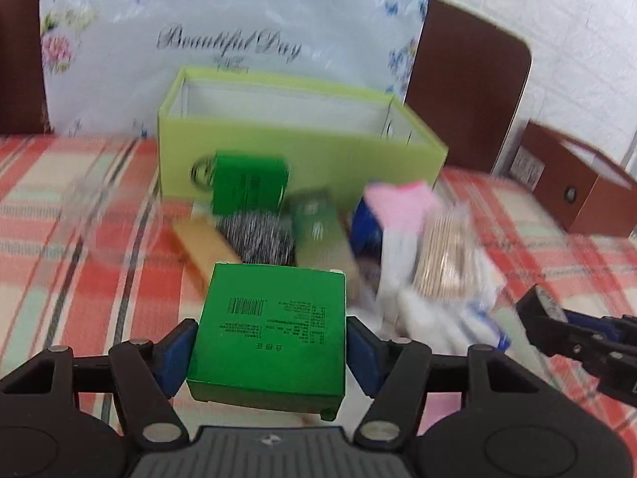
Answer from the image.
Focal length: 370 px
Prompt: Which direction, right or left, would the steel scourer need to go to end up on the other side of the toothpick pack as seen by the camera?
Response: Right.

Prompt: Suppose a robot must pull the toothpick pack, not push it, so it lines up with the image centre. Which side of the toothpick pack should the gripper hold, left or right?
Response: Left.

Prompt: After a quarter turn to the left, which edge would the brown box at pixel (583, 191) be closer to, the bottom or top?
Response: Top.

